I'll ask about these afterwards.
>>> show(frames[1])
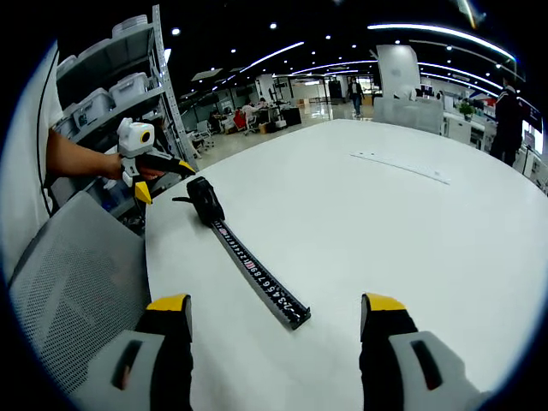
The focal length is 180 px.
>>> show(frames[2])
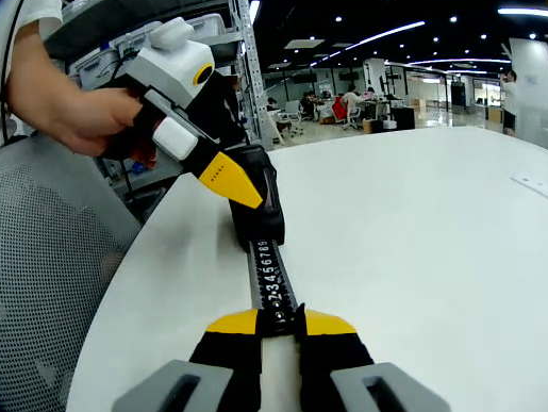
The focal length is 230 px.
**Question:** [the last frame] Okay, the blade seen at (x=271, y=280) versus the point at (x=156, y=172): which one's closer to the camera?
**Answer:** the blade seen at (x=271, y=280)

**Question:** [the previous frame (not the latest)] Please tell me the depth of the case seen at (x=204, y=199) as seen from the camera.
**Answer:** 31.0 centimeters

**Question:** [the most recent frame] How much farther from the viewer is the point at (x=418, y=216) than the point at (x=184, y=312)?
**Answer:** 5.1 centimeters

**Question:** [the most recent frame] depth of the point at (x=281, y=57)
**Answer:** 537.5 centimeters

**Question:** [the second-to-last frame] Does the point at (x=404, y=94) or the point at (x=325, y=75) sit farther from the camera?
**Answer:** the point at (x=325, y=75)

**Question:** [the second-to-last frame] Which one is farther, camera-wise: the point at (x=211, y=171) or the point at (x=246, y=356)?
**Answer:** the point at (x=211, y=171)

